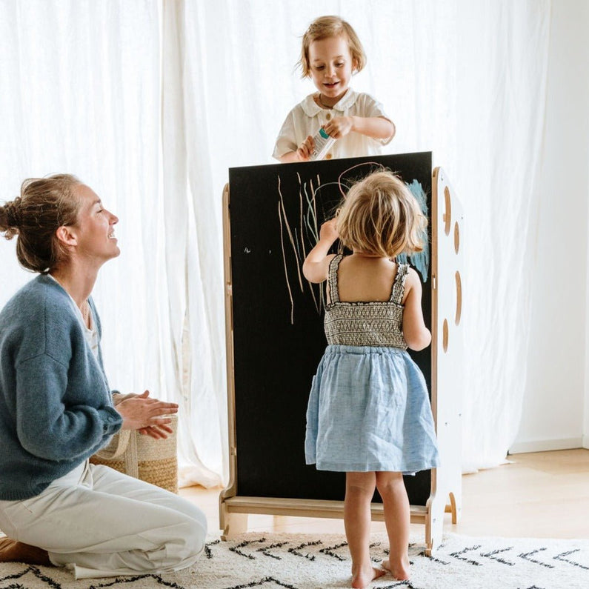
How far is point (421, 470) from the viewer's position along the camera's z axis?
1.62m

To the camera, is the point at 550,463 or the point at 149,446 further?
the point at 550,463

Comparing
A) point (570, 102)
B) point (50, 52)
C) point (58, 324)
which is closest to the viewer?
point (58, 324)

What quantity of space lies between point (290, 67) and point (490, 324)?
115 cm

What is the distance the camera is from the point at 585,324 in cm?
294

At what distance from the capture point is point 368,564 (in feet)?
5.12

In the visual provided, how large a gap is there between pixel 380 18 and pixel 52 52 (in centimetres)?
109

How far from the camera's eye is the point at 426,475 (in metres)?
1.80

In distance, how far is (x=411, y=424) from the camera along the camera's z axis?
1.59 m

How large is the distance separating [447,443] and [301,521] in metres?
0.51

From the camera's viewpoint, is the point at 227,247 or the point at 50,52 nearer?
the point at 227,247

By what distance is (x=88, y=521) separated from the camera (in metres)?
1.54

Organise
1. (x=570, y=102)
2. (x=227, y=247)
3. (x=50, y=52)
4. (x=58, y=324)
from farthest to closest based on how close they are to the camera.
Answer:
(x=570, y=102)
(x=50, y=52)
(x=227, y=247)
(x=58, y=324)

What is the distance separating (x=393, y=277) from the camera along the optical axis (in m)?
1.57

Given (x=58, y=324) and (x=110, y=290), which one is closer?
(x=58, y=324)

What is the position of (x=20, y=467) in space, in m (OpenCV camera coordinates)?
(-0.56, 0.35, 1.52)

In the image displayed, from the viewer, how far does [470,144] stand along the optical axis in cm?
264

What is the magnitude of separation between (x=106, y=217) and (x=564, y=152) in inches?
75.8

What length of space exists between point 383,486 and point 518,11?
1.93 metres

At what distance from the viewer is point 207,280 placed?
2.54m

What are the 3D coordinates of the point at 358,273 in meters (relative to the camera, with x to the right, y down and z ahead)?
(0.13, -0.05, 1.58)

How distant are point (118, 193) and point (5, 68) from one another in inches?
19.8

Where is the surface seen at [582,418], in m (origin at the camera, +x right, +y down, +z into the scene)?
(1.15, 0.49, 2.97)
